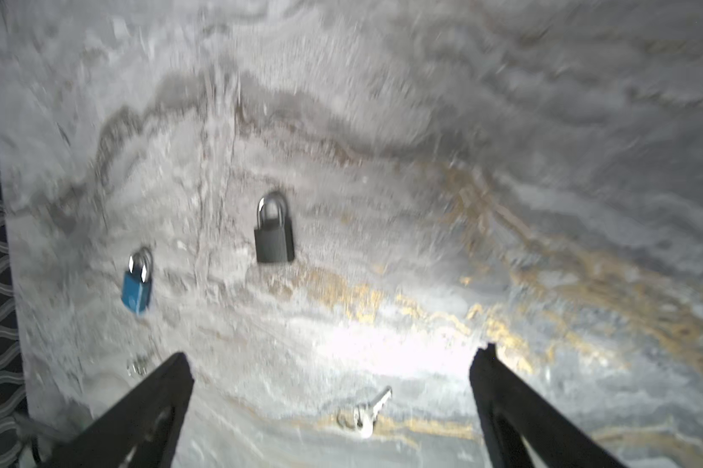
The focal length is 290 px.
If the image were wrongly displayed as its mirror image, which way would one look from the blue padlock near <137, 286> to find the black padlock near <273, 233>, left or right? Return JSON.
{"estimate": "left"}
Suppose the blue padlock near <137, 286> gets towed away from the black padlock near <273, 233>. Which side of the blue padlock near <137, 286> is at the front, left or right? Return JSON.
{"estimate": "left"}
